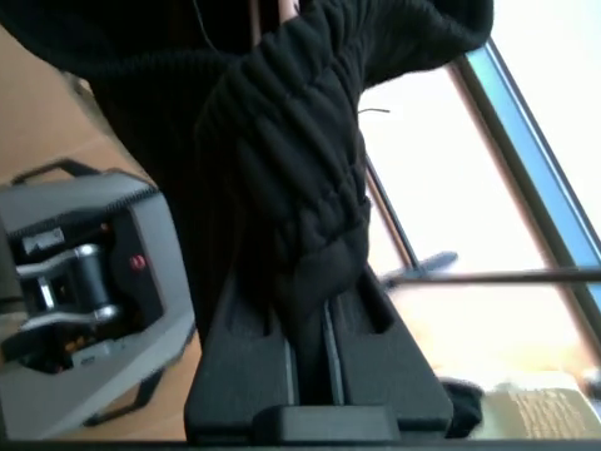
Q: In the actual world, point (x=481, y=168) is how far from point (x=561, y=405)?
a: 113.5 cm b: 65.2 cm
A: b
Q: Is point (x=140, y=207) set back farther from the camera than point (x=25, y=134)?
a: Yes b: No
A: b
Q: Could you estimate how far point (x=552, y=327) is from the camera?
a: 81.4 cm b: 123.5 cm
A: b
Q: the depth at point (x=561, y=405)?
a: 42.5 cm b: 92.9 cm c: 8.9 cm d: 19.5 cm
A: b
